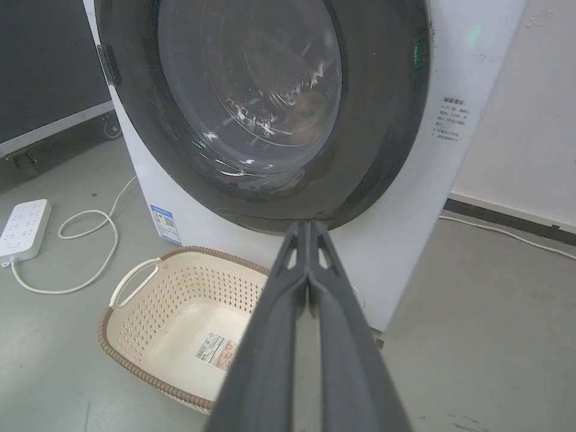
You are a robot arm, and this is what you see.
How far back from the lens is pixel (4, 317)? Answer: 25.2 inches.
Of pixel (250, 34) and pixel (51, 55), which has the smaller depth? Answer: Pixel (250, 34).
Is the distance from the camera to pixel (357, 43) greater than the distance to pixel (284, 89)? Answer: No.
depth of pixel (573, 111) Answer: 25.5 inches.
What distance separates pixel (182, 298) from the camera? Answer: 25.2 inches.
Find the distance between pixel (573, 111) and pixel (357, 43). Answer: 28.4 inches.
